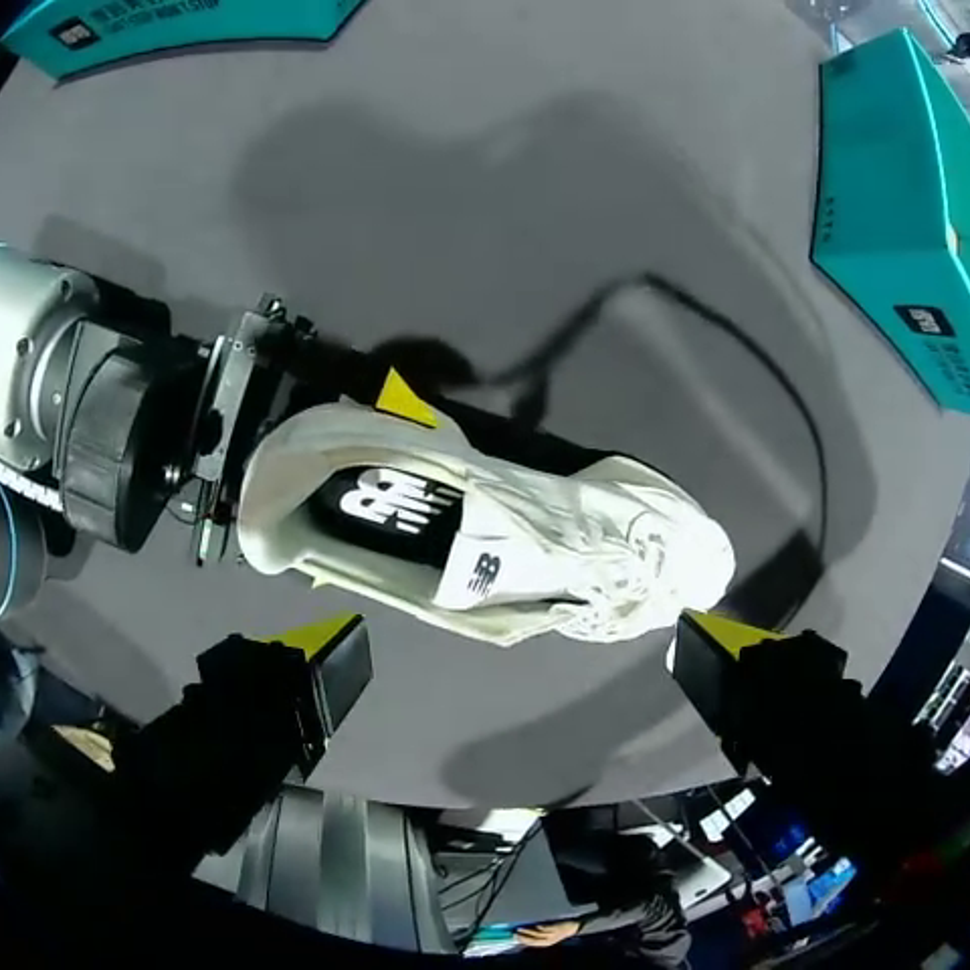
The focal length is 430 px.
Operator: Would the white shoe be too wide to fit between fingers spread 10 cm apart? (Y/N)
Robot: N
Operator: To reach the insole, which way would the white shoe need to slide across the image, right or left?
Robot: left
